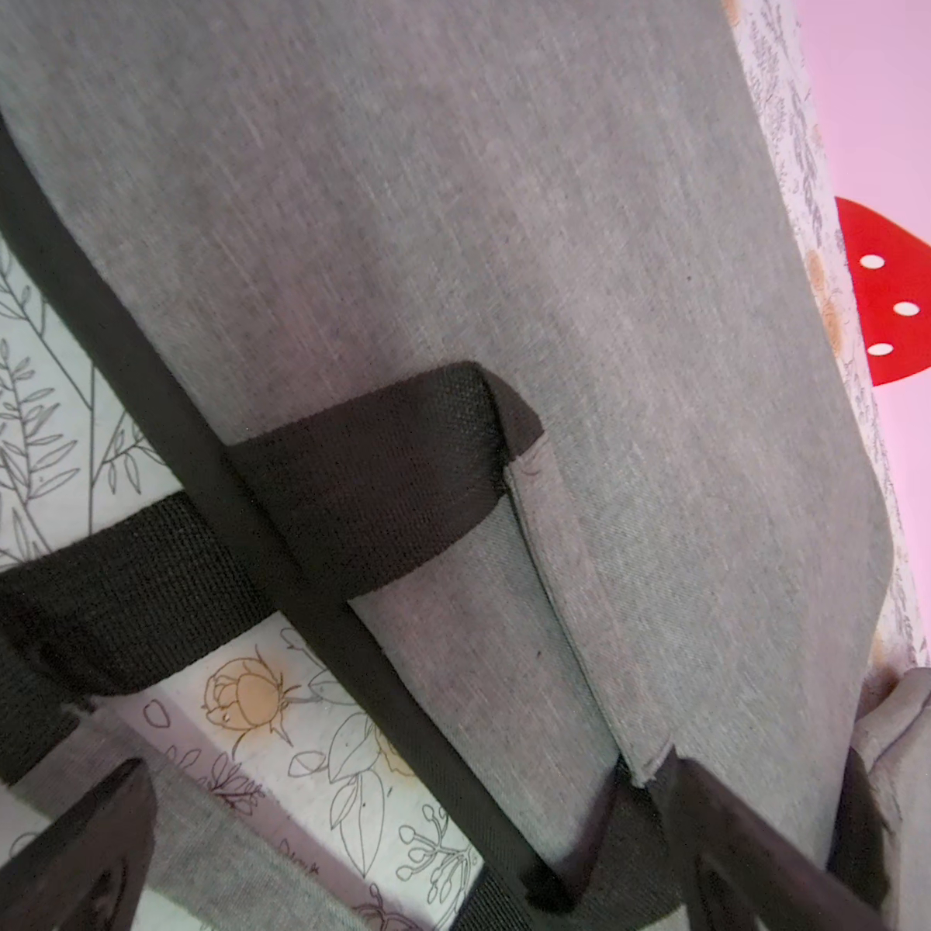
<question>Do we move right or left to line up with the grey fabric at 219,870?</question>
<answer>left</answer>
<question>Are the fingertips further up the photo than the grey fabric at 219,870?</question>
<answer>yes</answer>
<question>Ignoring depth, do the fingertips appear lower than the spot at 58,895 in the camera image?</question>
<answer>no</answer>
